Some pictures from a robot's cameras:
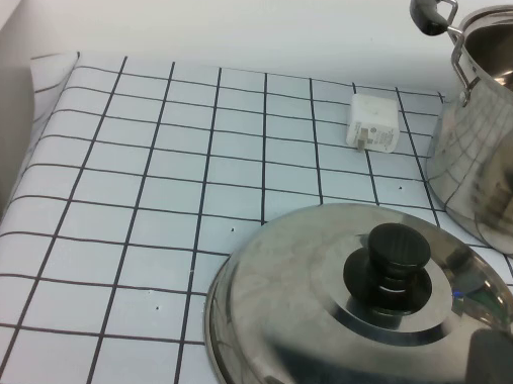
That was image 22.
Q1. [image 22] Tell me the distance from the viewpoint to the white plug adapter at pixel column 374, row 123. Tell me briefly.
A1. Around 58.2 cm.

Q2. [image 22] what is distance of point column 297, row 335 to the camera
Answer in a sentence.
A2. The camera is 33.2 cm from point column 297, row 335.

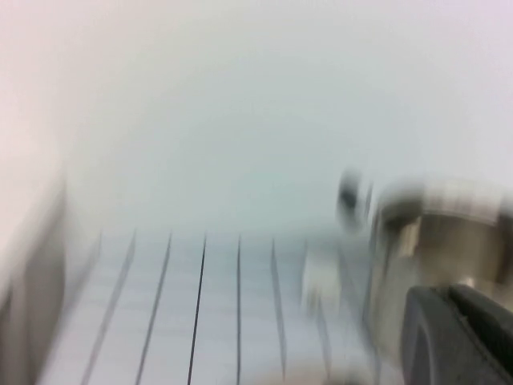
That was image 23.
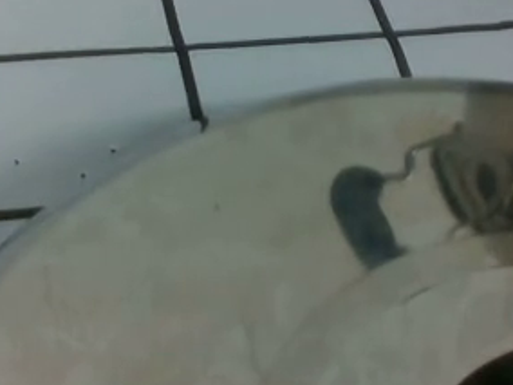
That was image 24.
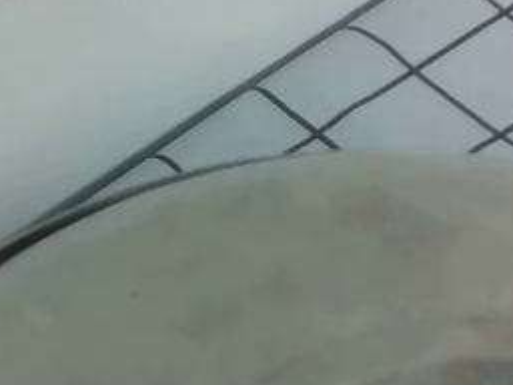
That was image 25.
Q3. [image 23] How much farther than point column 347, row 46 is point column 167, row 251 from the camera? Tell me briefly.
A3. 9.6 cm more distance.

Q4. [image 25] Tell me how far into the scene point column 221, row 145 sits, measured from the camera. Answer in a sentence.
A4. I'd say 44.5 cm.

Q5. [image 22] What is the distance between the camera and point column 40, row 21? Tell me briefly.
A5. Maybe 66.8 cm.

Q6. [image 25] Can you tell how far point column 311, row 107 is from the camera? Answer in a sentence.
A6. It's 46.4 cm away.

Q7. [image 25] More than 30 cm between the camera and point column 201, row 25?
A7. yes

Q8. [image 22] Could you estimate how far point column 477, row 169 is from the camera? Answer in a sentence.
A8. The camera is 48.3 cm from point column 477, row 169.

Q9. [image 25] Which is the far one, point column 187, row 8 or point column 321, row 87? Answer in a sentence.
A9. Point column 321, row 87 is more distant.

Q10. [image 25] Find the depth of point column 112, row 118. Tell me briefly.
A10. Roughly 40.9 cm.

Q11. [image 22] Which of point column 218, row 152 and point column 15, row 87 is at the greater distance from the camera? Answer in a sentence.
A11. Point column 15, row 87 is further away.

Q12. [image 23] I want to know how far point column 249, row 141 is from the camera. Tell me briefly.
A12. About 67.1 cm from the camera.

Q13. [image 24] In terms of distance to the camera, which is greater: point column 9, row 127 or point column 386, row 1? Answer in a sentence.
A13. Point column 386, row 1 is more distant.

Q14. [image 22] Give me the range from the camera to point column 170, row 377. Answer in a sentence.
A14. Its depth is about 35.3 cm.

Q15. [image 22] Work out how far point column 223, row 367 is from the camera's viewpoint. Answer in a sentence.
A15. I'd say 35.1 cm.

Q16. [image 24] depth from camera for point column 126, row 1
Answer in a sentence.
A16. It's roughly 25.7 cm from the lens.

